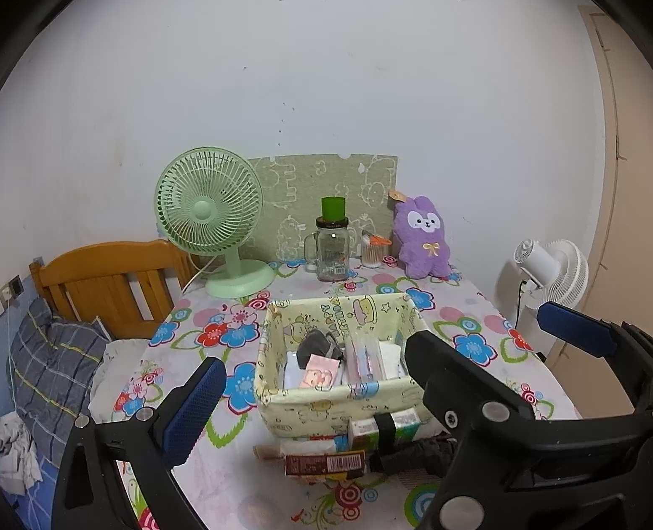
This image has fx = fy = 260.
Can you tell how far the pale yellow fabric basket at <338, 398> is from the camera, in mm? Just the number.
211
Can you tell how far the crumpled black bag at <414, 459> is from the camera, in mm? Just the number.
188
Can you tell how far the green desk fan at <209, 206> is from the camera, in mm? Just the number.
417
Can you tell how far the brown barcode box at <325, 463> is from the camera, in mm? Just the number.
181
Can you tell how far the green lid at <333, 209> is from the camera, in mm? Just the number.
544
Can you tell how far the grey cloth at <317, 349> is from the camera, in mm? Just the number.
325
